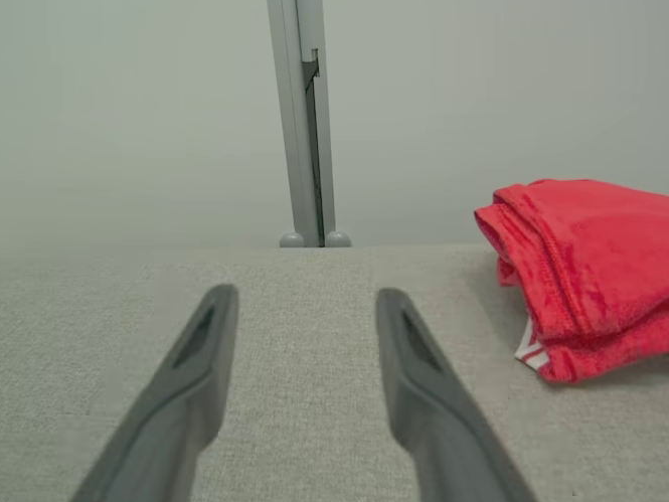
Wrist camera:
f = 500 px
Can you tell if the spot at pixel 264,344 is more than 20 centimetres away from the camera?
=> Yes.
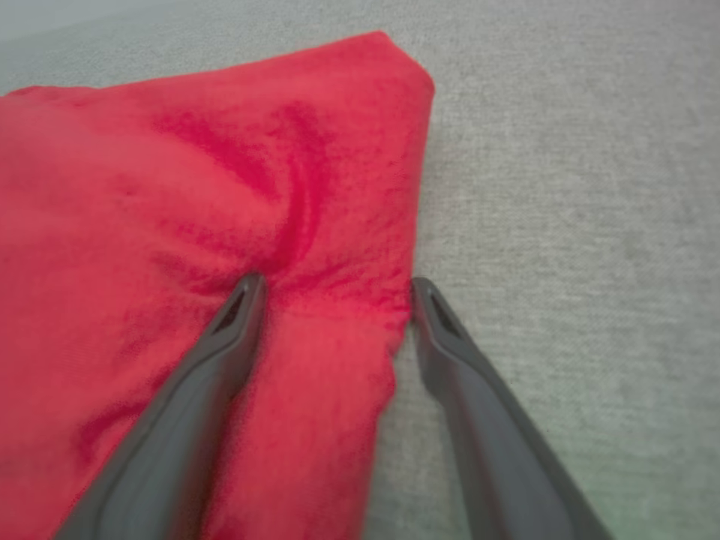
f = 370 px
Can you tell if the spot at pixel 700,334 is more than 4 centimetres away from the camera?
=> Yes.
